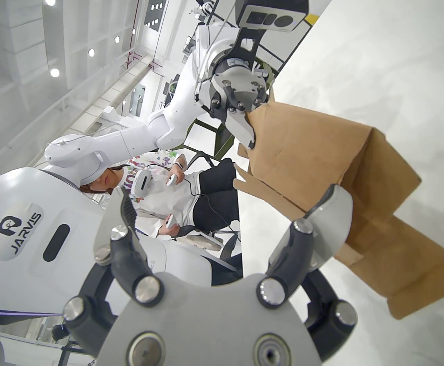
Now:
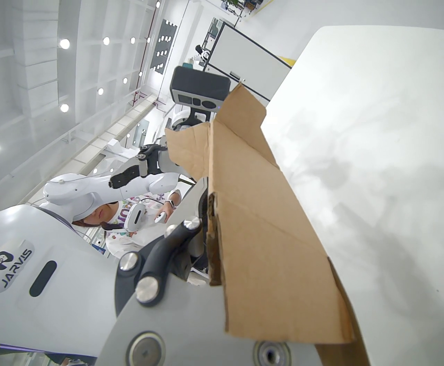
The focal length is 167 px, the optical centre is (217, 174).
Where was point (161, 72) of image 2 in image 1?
[157, 29]
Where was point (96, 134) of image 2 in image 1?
[90, 101]
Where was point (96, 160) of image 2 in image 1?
[93, 129]
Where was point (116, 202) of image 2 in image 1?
[121, 168]
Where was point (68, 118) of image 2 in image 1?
[59, 84]
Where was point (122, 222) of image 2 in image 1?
[128, 188]
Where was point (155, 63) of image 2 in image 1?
[149, 19]
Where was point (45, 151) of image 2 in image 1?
[39, 120]
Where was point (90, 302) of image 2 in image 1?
hidden
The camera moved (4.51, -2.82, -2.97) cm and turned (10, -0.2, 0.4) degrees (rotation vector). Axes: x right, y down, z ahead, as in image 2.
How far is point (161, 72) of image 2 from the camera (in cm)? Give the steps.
Same point in image 1: (157, 29)
Lens distortion: too large to triangulate
Depth by eye ~ 604.7 cm
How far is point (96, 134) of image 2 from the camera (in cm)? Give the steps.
Same point in image 1: (90, 101)
Lens distortion: small
With the camera's turn undone = (90, 101) rotated by (-10, 0.2, -0.4) degrees = (98, 135)
Parallax in x = 98 - 96 = 2 px, too small to triangulate
Depth by eye ~ 532.8 cm
